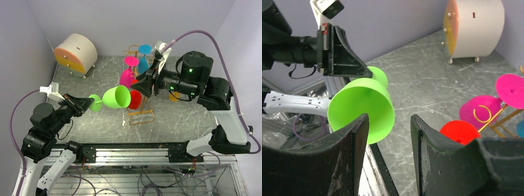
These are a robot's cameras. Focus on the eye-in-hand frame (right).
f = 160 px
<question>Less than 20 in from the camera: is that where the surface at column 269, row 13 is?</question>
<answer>Yes.</answer>
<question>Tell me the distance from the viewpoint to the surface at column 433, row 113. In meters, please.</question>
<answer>Around 0.666 m.</answer>
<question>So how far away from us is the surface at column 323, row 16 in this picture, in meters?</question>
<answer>Around 0.301 m.</answer>
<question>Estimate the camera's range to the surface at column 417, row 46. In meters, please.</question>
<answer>Around 0.856 m.</answer>
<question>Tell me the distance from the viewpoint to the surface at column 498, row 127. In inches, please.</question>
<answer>Around 23.9 in.</answer>
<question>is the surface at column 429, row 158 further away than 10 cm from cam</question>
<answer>No.</answer>
